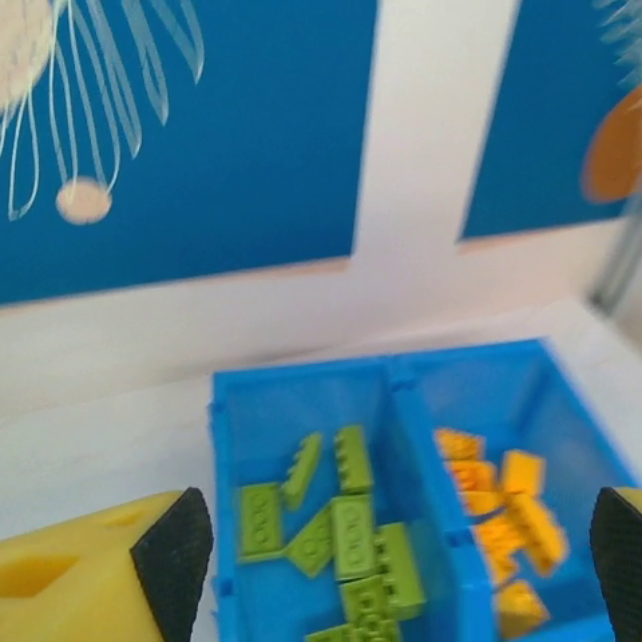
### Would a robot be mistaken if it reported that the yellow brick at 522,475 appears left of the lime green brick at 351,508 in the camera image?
yes

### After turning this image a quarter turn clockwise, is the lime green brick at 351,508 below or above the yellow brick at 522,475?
above

